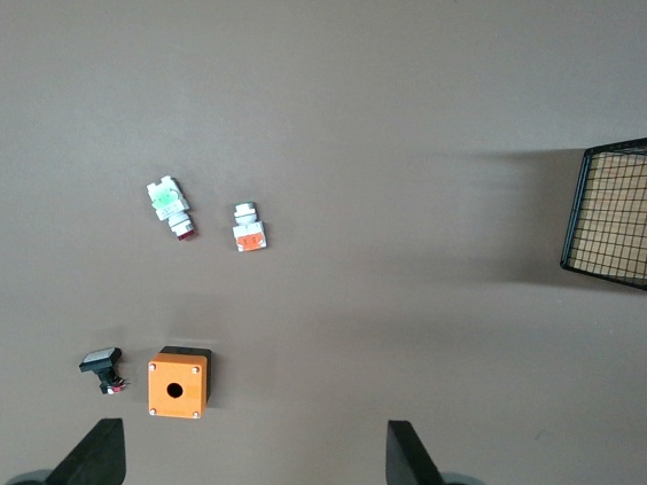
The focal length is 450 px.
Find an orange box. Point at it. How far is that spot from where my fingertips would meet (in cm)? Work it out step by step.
Where the fingertips would meet: pixel (255, 445), depth ~ 16.4 cm
Orange box: pixel (179, 373), depth ~ 58.4 cm
Forward = object depth - fingertip depth = 58.4 - 16.4 = 42.0 cm
Right of the fingertips ~ -12.7 cm
Down from the fingertips ~ 6.3 cm
Total distance = sqrt(forward**2 + right**2 + down**2) = sqrt(42.0**2 + (-12.7)**2 + 6.3**2) = 44.3 cm
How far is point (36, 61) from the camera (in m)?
0.583
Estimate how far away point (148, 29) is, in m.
0.569
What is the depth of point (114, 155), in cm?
60.1
